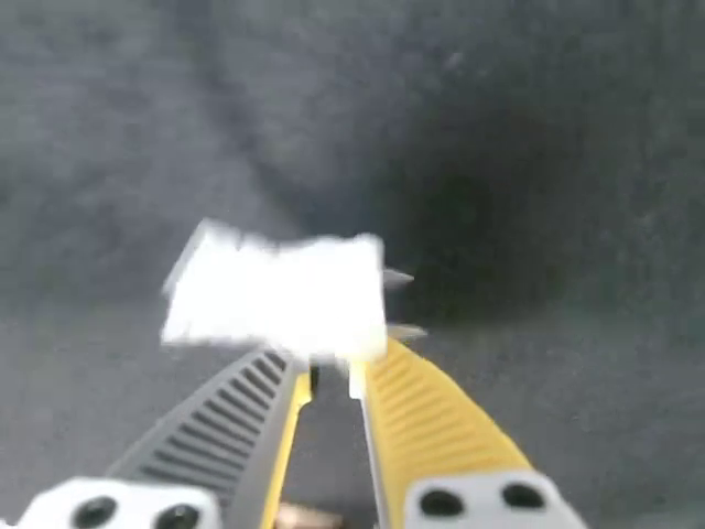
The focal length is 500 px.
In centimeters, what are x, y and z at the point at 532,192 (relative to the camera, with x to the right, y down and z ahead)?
(3.5, -1.2, 9.1)

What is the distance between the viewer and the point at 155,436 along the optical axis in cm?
8.7

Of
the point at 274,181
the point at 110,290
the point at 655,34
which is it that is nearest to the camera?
the point at 655,34

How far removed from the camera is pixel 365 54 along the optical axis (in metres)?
0.076

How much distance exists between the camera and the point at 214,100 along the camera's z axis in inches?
3.25

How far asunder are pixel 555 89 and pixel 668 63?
0.016 metres

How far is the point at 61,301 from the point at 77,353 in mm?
21

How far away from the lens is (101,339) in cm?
13.1

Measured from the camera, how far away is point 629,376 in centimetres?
12.7

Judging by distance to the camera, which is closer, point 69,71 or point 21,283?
point 69,71

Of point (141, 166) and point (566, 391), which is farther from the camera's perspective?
point (566, 391)

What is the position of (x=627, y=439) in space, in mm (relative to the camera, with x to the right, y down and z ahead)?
(84, 53, 147)

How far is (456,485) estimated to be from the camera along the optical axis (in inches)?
2.99

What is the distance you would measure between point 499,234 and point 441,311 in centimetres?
2.5

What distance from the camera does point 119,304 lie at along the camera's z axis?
0.121 metres

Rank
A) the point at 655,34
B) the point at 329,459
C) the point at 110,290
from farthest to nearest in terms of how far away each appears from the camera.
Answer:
1. the point at 329,459
2. the point at 110,290
3. the point at 655,34

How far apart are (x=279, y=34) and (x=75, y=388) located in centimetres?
12.5

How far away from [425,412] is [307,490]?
0.113 metres

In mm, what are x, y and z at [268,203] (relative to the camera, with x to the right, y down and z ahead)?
(-14, -11, 96)

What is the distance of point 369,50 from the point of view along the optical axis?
0.075 m

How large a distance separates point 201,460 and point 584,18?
8.9cm

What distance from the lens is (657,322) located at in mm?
112
